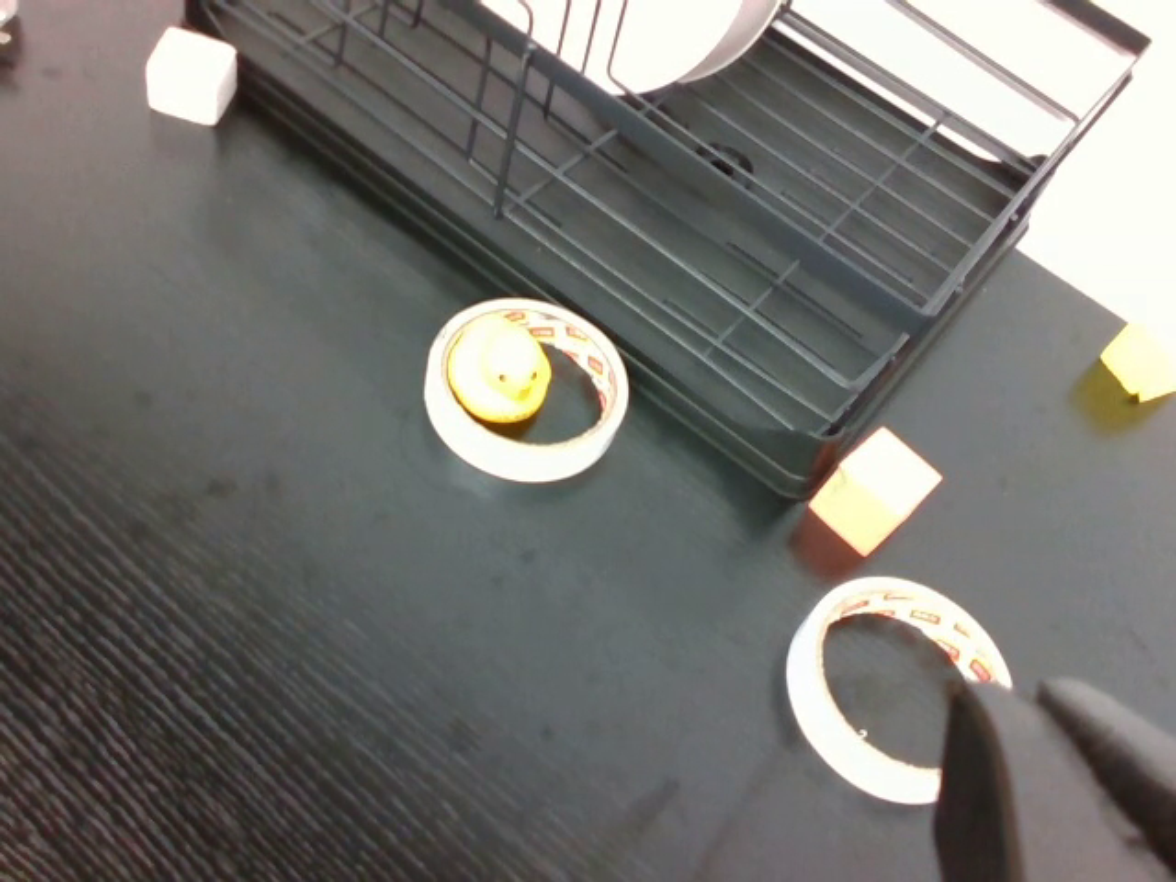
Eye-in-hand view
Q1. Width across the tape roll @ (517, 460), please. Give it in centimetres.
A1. That'd be about 9 cm.

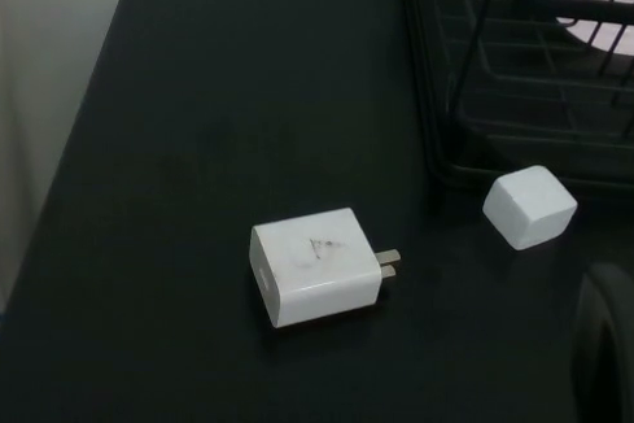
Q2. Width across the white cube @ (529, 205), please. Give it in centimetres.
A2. That'd be about 4 cm.

